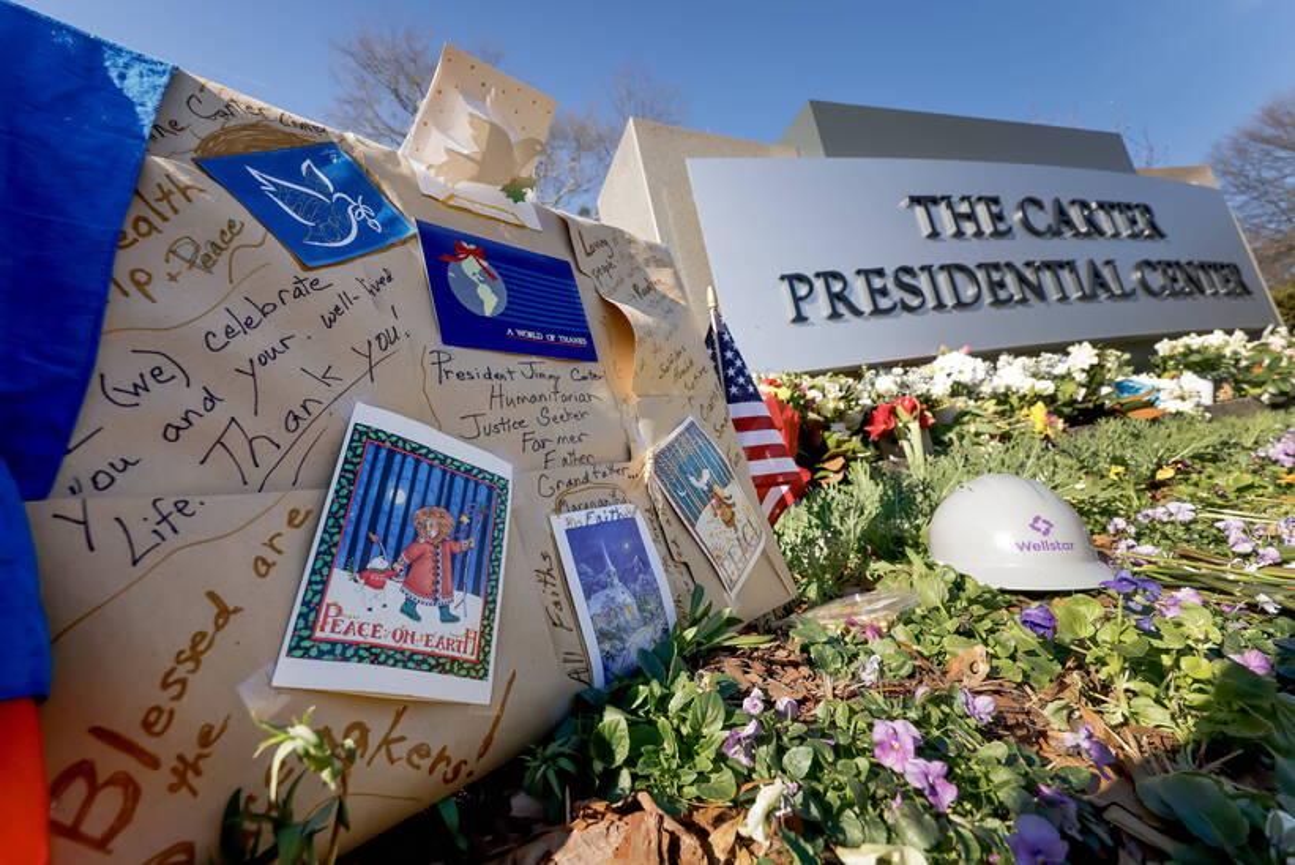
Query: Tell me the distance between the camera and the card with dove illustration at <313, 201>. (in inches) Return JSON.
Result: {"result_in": 15.7}
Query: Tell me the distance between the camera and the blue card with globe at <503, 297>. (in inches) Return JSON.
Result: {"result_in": 18.7}
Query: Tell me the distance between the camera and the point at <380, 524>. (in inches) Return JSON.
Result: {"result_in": 13.8}
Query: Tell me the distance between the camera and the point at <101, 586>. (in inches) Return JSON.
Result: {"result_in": 10.9}
